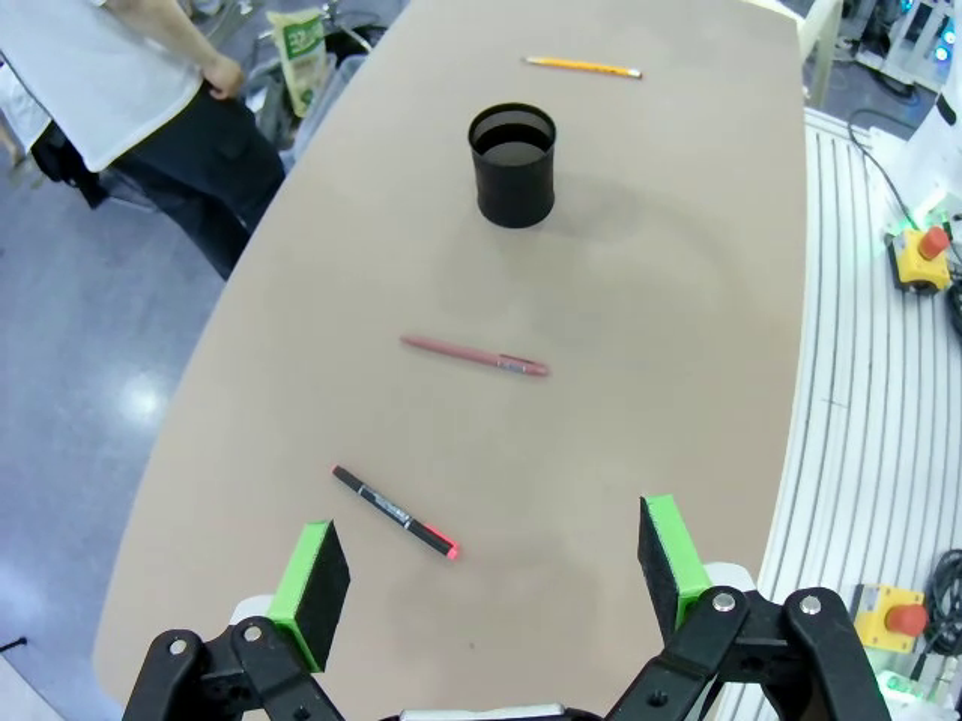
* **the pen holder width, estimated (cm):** 7.1
